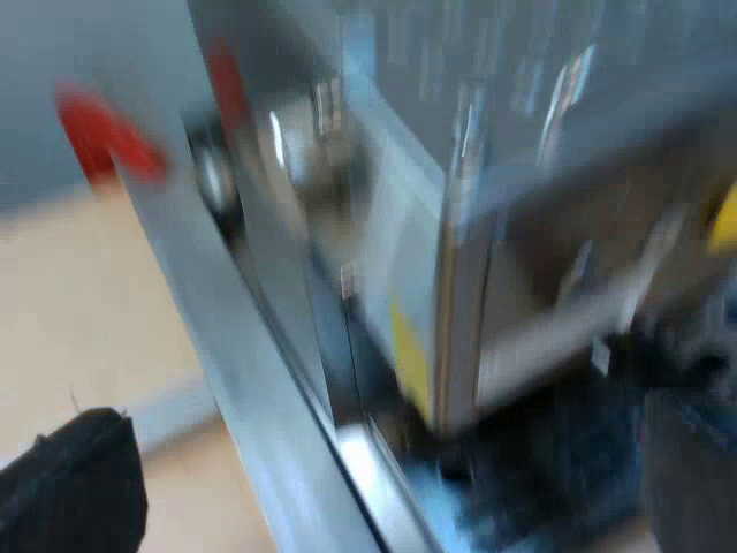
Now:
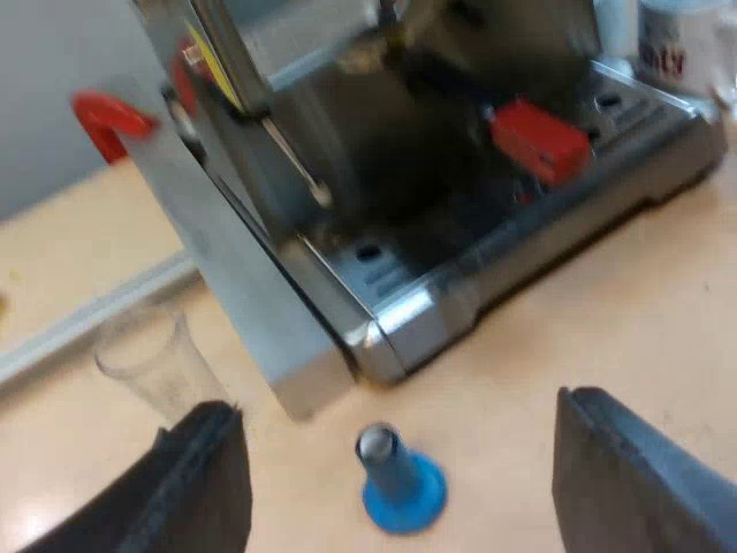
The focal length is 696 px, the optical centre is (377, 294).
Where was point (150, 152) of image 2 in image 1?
[160, 208]
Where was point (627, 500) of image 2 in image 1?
on the gripper
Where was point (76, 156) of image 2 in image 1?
[48, 158]
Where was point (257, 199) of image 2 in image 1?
[332, 381]
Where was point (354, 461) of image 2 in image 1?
out of view
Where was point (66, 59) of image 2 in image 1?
[62, 43]
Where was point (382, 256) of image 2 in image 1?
[475, 487]
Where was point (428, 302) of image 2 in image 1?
out of view
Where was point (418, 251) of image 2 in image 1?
[521, 492]
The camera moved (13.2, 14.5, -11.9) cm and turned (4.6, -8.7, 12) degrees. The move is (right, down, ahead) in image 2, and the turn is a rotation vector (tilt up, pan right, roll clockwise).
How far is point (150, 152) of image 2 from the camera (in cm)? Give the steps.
Same point in image 1: (160, 208)
Lens distortion: small
Corrected for the turn = (160, 208) rotated by (-4.6, 8.7, -12) degrees = (265, 300)
Shift in y = 300 - 152 = 148 px
Pixels from centre = 300 - 294 = 6 px
Depth = (focal length * move down - pixels from centre * move ahead) / shift = (696 * 14.5 - 6 * (-11.9)) / 148 = (10092 - (-71.4)) / 148 = 10163.4 / 148 = 68.7 cm
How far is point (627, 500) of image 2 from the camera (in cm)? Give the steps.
Same point in image 1: it moves with the camera, so can't triangulate
Depth ~ 8.6 cm
